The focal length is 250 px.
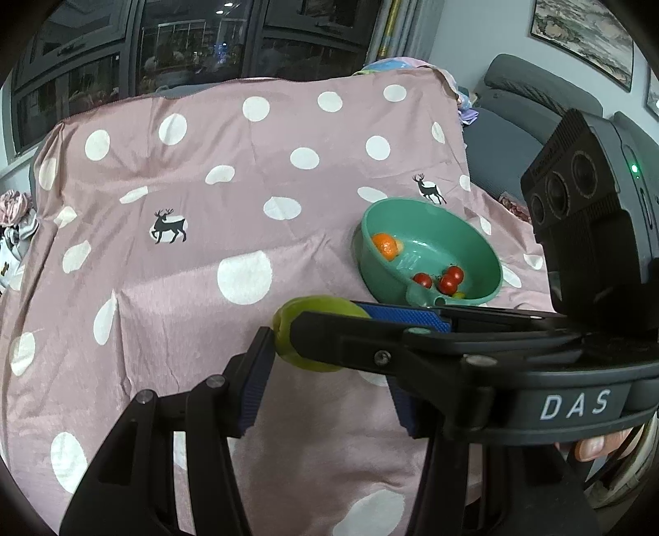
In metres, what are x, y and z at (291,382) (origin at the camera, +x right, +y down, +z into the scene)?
(-0.037, 0.109, 0.225)

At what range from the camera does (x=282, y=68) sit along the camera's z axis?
44.69 inches

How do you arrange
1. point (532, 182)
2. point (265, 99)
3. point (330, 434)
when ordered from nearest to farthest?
point (532, 182), point (330, 434), point (265, 99)

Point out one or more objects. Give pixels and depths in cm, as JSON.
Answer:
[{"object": "green bowl", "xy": [436, 235], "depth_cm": 39.4}, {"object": "pink polka-dot cloth", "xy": [205, 185], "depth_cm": 45.1}, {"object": "grey sofa", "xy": [506, 124], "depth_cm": 66.0}]

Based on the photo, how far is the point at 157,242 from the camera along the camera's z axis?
1.021 ft

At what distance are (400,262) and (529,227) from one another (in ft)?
1.646

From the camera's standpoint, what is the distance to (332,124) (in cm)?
57.3

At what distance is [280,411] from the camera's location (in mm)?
202

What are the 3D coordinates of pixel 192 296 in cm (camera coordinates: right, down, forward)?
(-15.9, 3.1, 25.9)

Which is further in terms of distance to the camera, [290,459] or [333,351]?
[290,459]

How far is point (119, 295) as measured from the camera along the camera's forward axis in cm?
21.3

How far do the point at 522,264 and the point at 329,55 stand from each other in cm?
153.6

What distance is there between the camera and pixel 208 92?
1.390 feet

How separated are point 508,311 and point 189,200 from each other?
1.599 feet

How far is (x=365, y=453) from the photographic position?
17.8 centimetres

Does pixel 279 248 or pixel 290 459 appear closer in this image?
pixel 290 459

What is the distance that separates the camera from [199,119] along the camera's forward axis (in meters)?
0.431

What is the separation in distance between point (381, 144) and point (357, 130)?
0.073 m
